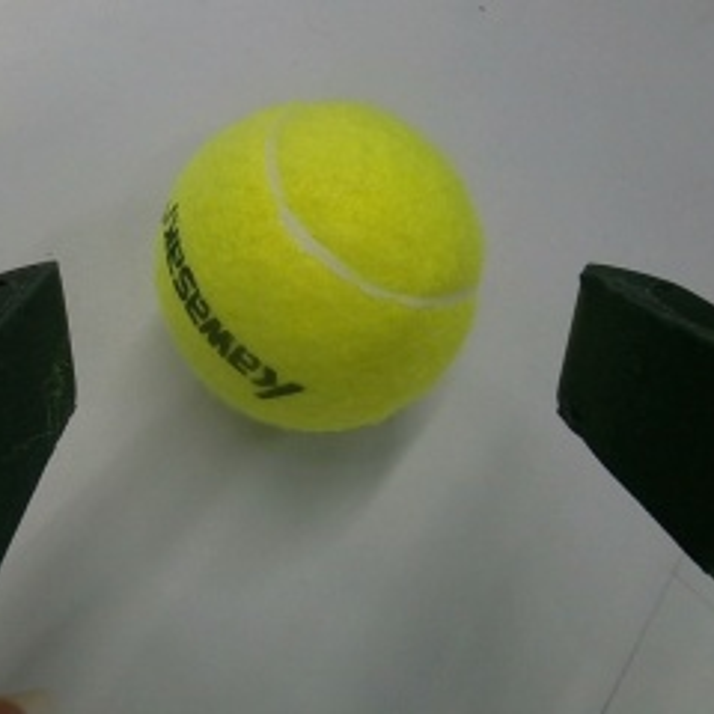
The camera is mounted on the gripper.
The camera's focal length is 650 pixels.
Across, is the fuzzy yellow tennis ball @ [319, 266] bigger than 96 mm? No
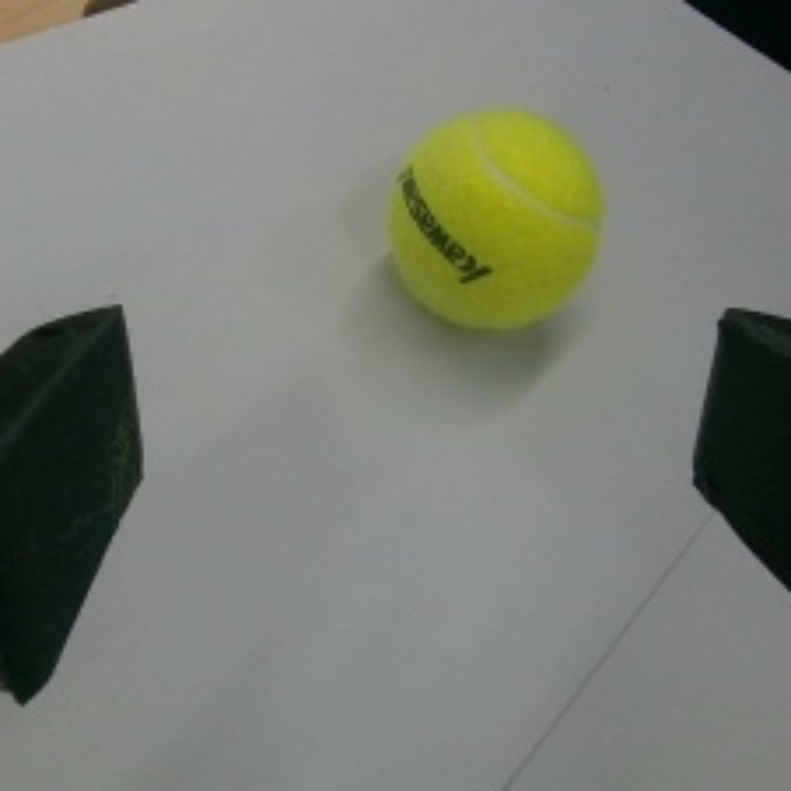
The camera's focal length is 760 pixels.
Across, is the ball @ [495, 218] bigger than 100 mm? No
